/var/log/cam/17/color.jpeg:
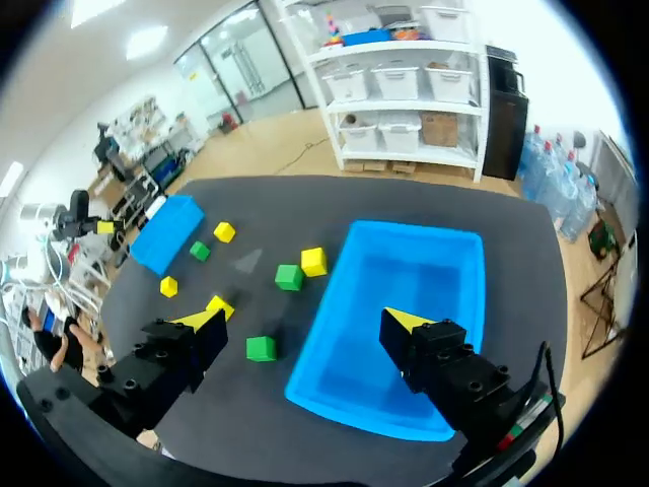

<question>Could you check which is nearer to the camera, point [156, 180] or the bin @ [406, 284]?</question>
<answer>The bin @ [406, 284].</answer>
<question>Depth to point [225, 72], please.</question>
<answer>3.03 meters.</answer>
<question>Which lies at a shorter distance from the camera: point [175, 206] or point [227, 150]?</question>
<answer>Point [175, 206].</answer>
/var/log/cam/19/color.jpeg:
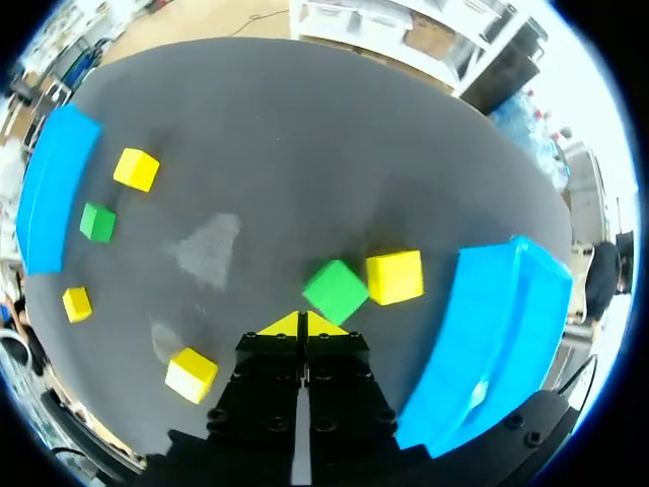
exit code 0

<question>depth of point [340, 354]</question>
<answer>0.07 meters.</answer>
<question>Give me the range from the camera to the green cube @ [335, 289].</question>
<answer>0.12 meters.</answer>
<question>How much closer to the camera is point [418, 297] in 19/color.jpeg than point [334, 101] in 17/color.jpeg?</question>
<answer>1.22 meters.</answer>
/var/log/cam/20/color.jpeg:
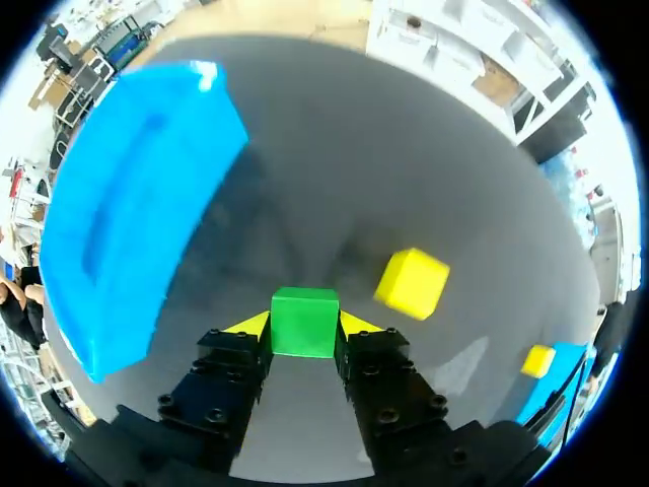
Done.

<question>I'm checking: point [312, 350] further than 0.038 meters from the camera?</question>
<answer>Yes.</answer>
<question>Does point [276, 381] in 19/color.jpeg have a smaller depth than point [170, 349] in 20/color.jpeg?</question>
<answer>Yes.</answer>
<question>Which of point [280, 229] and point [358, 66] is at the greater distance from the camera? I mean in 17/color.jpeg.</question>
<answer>Point [358, 66].</answer>
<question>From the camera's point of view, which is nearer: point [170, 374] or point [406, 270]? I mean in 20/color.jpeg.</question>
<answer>Point [406, 270].</answer>
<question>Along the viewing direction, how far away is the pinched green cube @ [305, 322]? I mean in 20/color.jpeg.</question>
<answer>0.09 meters.</answer>
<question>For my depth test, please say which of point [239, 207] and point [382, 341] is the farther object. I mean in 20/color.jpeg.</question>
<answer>Point [239, 207].</answer>
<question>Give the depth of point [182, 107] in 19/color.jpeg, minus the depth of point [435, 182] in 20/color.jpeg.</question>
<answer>0.02 meters.</answer>
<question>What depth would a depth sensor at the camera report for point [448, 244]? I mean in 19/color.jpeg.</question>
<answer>0.15 meters.</answer>
